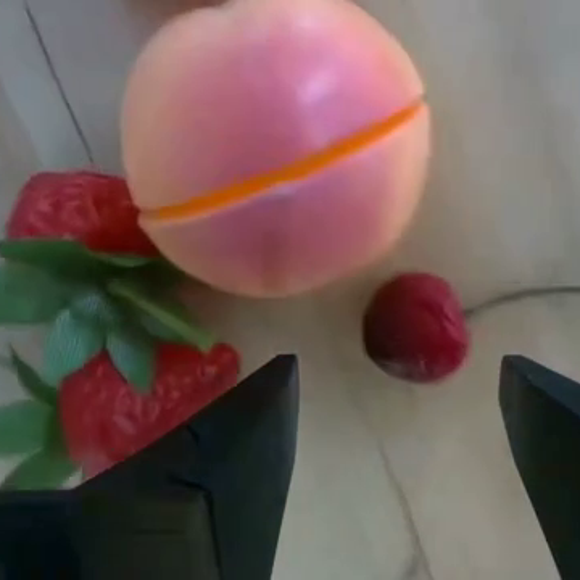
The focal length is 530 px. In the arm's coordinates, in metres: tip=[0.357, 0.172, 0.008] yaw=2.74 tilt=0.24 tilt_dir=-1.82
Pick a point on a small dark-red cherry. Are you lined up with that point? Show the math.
Small dark-red cherry: at (418, 327)
Spot straight below the gripper: (413, 376)
Gap right in the image: about 0.001 m
Gap up in the image: about 0.010 m
Image right, in the arm's axes = (cos(yaw), sin(yaw)) = (cos(2.74), sin(2.74)) = (-0.920, 0.391)
Image up, in the arm's axes = (-sin(yaw), cos(yaw)) = (-0.391, -0.920)
Move = gap right * image right + gap up * image up = 0.001 * (-0.920, 0.391) + 0.010 * (-0.391, -0.920) = (-0.005, -0.009) m
New position = tip + move = (0.357, 0.172) + (-0.005, -0.009) = (0.352, 0.163) m
Distance to move = sqrt((-0.005)^2 + (-0.009)^2) = 0.010 m
Lined up (within 0.02 m)? 0.010 < 0.02, so yes
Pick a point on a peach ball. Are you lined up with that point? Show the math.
Peach ball: at (273, 144)
Spot straight below the gripper: (413, 376)
Gap right in the image: about -0.021 m
Gap up in the image: about 0.042 m
Image right, in the arm's axes = (cos(yaw), sin(yaw)) = (cos(2.74), sin(2.74)) = (-0.920, 0.391)
Image up, in the arm's axes = (-sin(yaw), cos(yaw)) = (-0.391, -0.920)
Move = gap right * image right + gap up * image up = -0.021 * (-0.920, 0.391) + 0.042 * (-0.391, -0.920) = (0.003, -0.047) m
New position = tip + move = (0.357, 0.172) + (0.003, -0.047) = (0.360, 0.125) m
Distance to move = sqrt(0.003^2 + (-0.047)^2) = 0.047 m
Lined up (within 0.02 m)? 0.047 >= 0.02, so no
